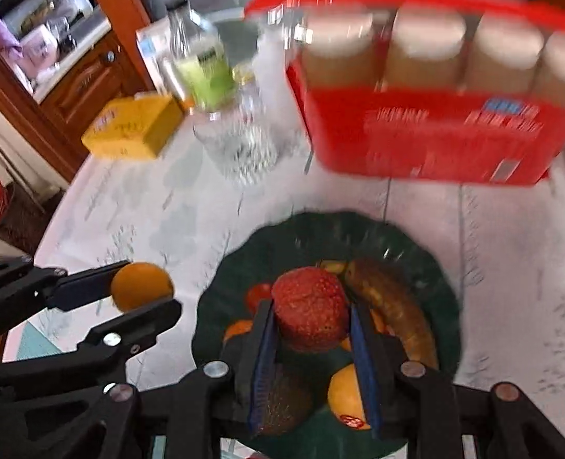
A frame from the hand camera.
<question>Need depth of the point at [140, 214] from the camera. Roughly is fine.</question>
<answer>Approx. 16in.</answer>
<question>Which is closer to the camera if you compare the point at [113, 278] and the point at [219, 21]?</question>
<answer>The point at [113, 278].</answer>
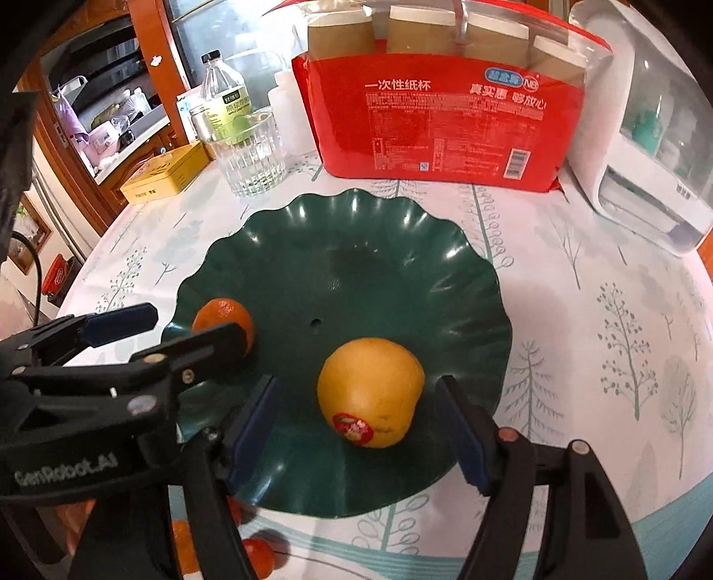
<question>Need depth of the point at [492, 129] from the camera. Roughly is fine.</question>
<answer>Approx. 8in.</answer>
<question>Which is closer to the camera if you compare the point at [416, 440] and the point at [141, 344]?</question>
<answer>The point at [416, 440].</answer>
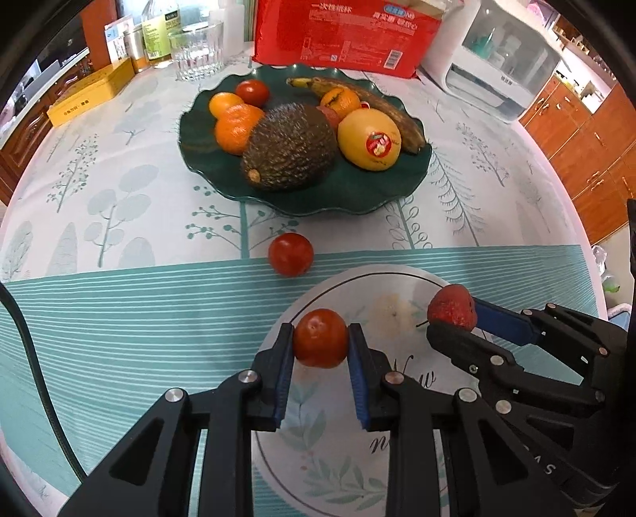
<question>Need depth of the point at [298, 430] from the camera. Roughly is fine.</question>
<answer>Approx. 5in.</answer>
